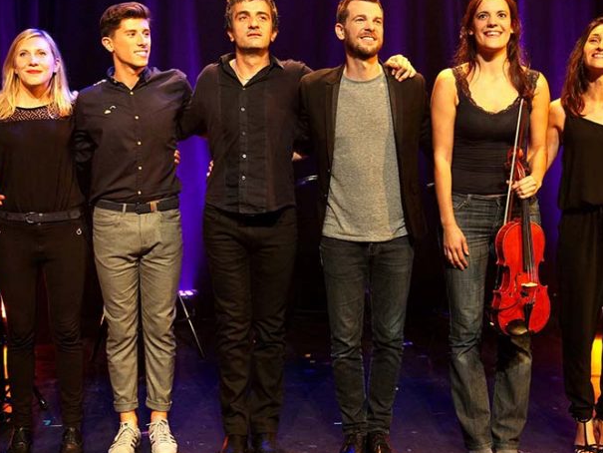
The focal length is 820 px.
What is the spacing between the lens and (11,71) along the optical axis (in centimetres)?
337

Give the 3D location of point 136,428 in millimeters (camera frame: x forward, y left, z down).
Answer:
(3489, 692, 845)

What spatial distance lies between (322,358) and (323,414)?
1056 millimetres

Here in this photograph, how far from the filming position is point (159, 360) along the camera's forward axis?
3436 mm

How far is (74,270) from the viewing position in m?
3.34

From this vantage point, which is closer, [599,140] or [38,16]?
[599,140]

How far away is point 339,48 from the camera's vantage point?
6090 millimetres

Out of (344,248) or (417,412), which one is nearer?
(344,248)

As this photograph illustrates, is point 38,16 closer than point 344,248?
No

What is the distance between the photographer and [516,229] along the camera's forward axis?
2.91 metres

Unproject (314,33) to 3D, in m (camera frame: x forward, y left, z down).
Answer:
(6.08, -0.10, -1.43)

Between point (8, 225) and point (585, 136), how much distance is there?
7.55ft

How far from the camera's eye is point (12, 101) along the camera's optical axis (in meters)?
3.35

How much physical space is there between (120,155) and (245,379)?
103 cm

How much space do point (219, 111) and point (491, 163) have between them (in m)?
1.06

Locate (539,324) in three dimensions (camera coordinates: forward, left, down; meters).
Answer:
(2.94, -0.86, 0.35)

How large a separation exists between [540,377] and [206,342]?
2.15 metres

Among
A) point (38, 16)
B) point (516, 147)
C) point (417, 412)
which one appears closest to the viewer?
point (516, 147)

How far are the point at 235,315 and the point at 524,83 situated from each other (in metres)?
1.43

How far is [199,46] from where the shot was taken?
609 cm

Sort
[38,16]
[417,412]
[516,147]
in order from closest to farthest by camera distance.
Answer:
[516,147] < [417,412] < [38,16]

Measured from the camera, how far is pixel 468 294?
3103mm

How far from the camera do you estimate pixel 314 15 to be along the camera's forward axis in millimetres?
6077
